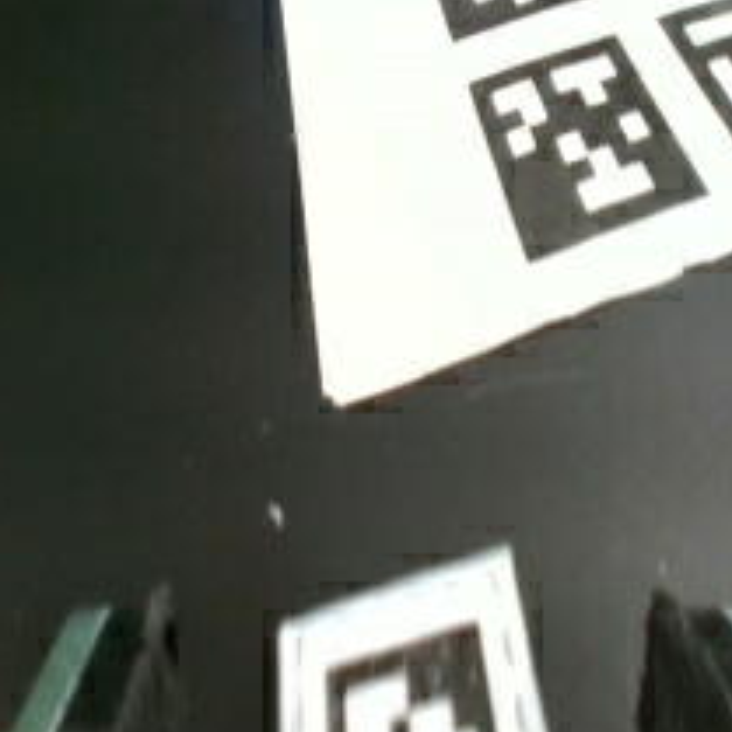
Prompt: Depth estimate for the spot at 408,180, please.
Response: 15.1 cm.

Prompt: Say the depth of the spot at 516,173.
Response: 14.7 cm.

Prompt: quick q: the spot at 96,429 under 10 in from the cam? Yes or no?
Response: Yes.

